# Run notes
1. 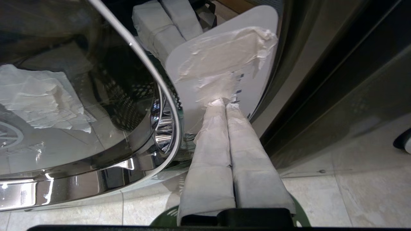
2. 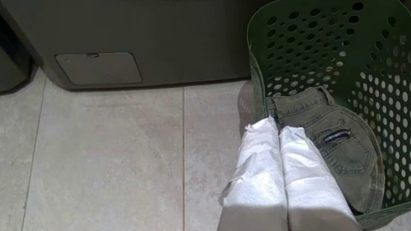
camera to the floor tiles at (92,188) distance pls 874 mm.
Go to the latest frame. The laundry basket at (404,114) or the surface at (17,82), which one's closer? The laundry basket at (404,114).
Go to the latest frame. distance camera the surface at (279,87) 859 mm.
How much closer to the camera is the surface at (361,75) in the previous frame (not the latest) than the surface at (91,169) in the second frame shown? 713 mm.
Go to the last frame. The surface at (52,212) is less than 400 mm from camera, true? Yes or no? No.
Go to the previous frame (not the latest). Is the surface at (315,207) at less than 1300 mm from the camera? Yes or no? Yes.
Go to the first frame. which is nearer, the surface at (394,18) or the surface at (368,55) The surface at (394,18).
